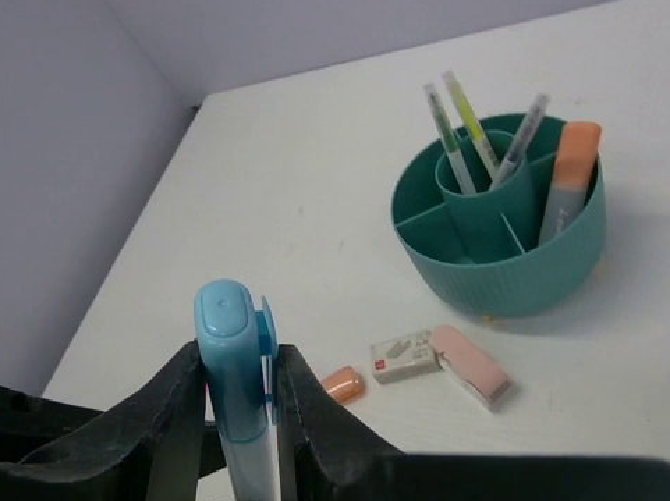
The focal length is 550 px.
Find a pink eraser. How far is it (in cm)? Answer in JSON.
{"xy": [461, 356], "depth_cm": 40.7}
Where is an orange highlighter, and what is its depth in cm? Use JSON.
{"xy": [578, 141], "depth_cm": 36.6}
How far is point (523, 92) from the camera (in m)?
0.564
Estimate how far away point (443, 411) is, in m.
0.428
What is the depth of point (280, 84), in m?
0.826
